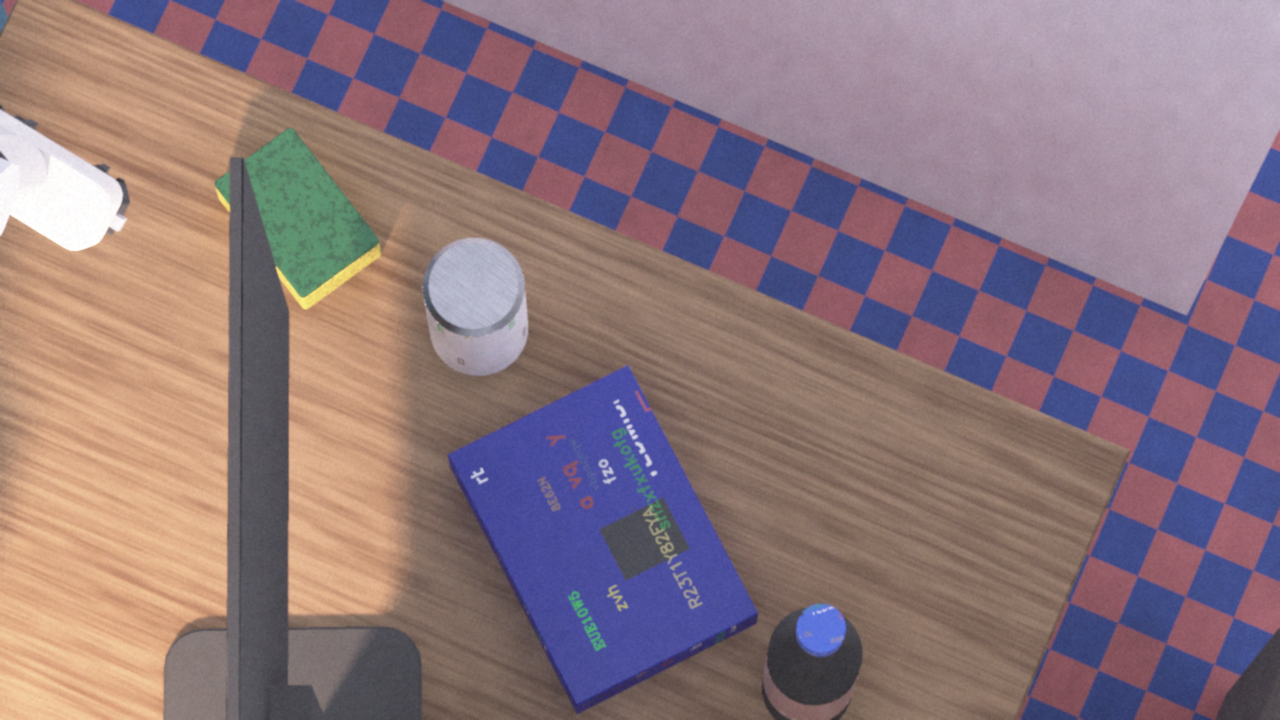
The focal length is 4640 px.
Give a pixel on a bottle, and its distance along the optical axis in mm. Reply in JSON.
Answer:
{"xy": [811, 665], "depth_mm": 2884}

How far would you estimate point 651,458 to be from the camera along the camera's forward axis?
10.036 ft

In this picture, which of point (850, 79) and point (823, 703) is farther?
point (850, 79)

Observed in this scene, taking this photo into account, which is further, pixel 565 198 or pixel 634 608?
pixel 565 198

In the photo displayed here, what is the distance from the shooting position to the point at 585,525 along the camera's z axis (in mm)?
3049

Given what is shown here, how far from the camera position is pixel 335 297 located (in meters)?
3.124

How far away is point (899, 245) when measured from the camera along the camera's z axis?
385.2 cm

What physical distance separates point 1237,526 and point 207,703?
1.080 meters

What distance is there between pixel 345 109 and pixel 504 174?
0.475ft

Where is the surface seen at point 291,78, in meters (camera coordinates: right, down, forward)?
(-0.292, -0.236, 3.883)

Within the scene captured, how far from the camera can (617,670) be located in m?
3.027

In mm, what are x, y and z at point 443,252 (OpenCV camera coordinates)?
(-127, -70, 3006)

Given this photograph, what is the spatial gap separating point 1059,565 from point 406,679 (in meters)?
0.440

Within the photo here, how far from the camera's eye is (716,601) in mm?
3037

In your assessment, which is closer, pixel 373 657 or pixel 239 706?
pixel 239 706

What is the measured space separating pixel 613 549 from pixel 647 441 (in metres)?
0.076

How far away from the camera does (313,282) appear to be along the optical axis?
10.132 ft

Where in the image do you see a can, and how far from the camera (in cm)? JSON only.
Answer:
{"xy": [476, 306], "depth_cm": 299.8}

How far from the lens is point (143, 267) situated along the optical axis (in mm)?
3129
